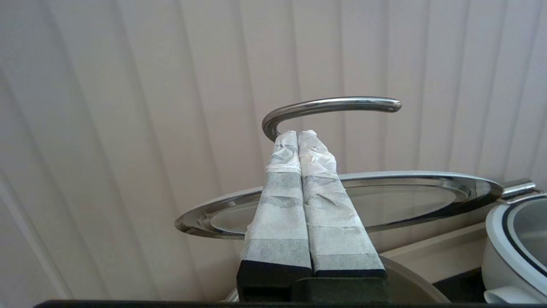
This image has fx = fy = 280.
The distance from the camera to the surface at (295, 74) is 44 centimeters.
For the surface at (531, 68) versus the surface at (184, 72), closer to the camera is the surface at (184, 72).
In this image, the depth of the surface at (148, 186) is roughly 45 centimeters.
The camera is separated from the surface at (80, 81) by 38 centimeters.
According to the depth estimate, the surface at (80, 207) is 44 centimeters from the camera.
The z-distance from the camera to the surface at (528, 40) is 50 centimeters.
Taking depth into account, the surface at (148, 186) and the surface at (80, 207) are 11 centimeters apart.
